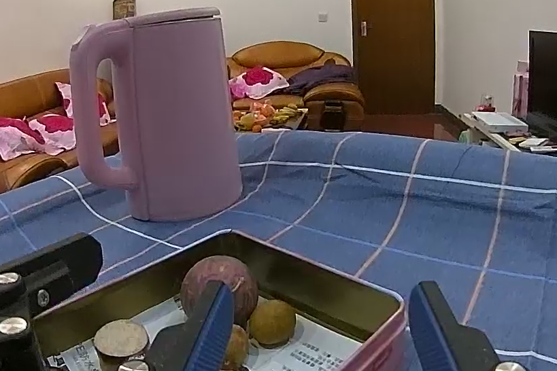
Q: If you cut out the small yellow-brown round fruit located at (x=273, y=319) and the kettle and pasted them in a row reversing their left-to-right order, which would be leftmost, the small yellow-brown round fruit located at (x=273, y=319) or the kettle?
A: the small yellow-brown round fruit
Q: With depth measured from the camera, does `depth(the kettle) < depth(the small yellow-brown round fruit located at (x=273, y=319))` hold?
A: no
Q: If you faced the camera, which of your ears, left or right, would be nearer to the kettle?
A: right
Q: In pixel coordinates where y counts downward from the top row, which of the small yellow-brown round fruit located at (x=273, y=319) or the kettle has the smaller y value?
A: the kettle
